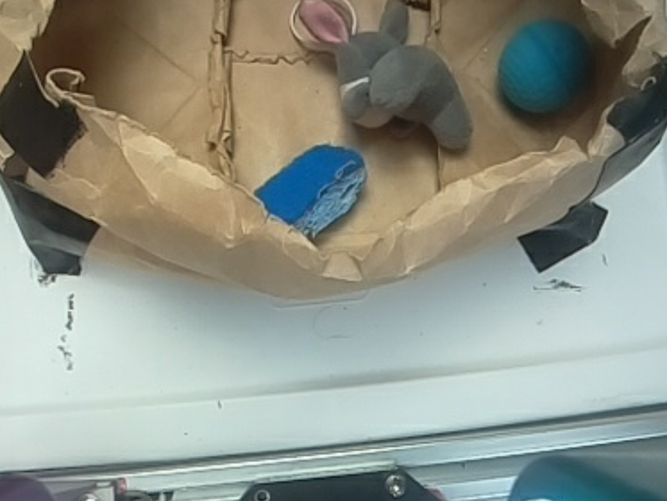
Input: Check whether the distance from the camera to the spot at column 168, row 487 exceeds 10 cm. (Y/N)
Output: Y
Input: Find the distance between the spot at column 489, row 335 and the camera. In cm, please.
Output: 28.2 cm
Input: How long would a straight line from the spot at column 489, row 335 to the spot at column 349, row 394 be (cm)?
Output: 7.1 cm
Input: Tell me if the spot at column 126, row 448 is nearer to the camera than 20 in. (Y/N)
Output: Y
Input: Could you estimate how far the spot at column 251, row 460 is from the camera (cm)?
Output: 26.7 cm
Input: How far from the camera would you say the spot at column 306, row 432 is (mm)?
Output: 269 mm
